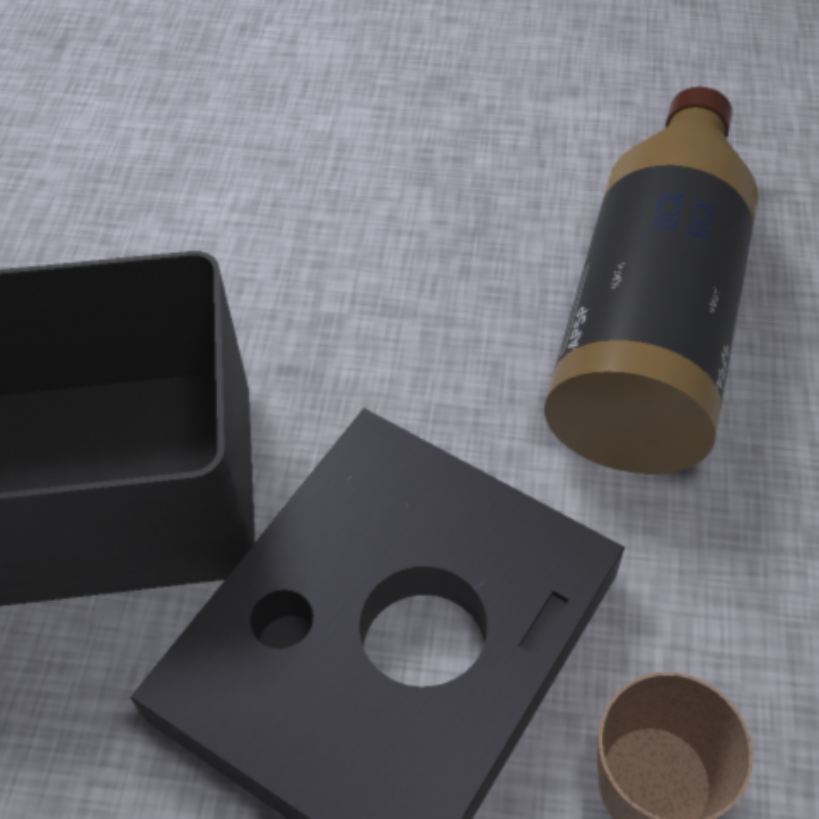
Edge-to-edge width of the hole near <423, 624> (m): 0.046m
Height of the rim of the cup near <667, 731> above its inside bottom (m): 0.041m
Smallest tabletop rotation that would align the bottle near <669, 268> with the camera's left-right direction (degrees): 73 degrees
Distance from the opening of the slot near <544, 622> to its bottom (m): 0.004m
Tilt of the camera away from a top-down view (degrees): 34 degrees
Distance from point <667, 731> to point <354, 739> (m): 0.113m
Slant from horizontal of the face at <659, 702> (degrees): 83 degrees
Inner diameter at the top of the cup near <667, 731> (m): 0.046m
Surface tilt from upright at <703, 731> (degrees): 7 degrees
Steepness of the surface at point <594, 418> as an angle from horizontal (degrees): 90 degrees
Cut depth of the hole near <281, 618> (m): 0.024m
